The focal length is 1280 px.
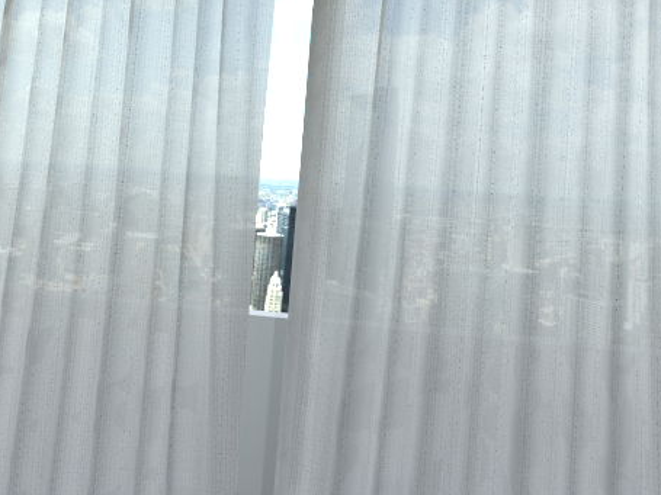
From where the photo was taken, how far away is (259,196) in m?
4.00

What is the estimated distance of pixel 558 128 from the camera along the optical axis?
3584mm

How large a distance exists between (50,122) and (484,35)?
146 centimetres

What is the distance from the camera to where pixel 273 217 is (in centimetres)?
399

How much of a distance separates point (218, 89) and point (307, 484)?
1192 millimetres

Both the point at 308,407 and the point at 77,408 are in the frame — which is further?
the point at 77,408

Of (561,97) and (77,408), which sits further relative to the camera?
(77,408)

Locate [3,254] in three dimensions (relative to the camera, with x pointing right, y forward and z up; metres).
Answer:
(-1.05, 4.19, -0.02)

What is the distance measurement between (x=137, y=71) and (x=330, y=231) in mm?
814

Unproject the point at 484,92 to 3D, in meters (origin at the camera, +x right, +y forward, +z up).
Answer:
(0.44, 3.66, 0.45)

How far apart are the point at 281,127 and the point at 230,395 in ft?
2.71

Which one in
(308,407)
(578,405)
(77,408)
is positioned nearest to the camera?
(578,405)

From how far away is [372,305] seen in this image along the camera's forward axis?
3.71 m

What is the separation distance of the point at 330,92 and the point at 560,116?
678 millimetres

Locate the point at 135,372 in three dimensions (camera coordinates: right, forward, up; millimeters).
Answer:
(-599, 4040, -378)

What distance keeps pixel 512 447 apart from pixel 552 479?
0.14 metres

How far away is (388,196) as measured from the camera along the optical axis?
372 cm

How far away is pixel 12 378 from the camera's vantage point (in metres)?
4.17

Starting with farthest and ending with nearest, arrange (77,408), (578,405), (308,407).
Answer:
(77,408) → (308,407) → (578,405)

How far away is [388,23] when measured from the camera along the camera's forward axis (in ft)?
12.0

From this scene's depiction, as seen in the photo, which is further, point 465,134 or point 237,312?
point 237,312

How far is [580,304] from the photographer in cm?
353

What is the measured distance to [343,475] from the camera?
12.1 ft
